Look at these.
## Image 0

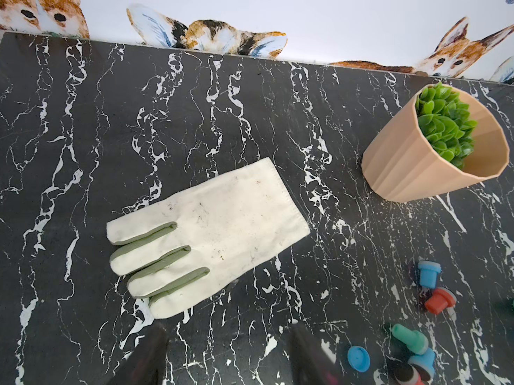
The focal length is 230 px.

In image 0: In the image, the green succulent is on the right.
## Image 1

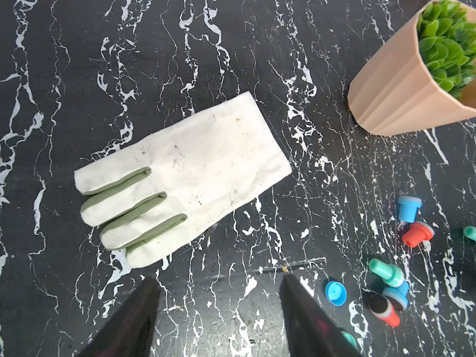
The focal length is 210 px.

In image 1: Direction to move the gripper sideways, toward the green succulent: right.
